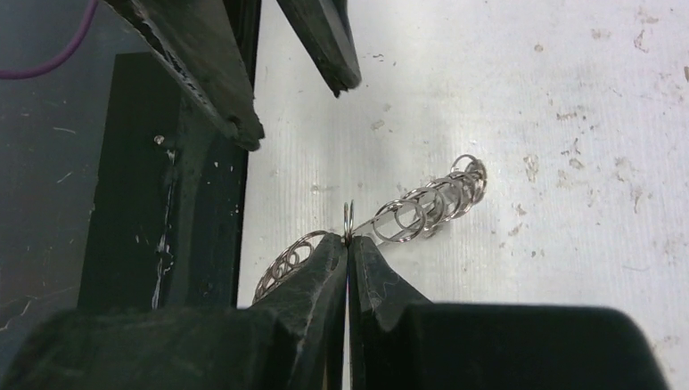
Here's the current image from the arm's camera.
Question: Quick one: depth of the spot at pixel 53,49? [mm] A rough figure will do. Return JSON.
Answer: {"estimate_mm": 381}

Question: Is the separation between the spot at pixel 233,46 and the camera under 300 mm? Return JSON.
Answer: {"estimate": true}

Question: How far are the spot at pixel 183,31 and the spot at pixel 125,253 from each other? [mm] A rough figure will do. Return JSON.
Answer: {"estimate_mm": 278}

Question: Seen from the camera, which is farther off, the spot at pixel 183,31 or the spot at pixel 125,253? Return JSON.
Answer: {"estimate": "spot at pixel 125,253"}

Question: Would you say the spot at pixel 215,185 sits under 140 mm away from the camera? Return JSON.
Answer: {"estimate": false}

Question: Distance of the spot at pixel 582,239 from the lens? [mm] A rough figure will do. Return JSON.
Answer: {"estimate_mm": 273}

Question: I'd like the distance from the camera to the spot at pixel 572,219. [mm] A rough figure will do. Return JSON.
Answer: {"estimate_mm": 277}

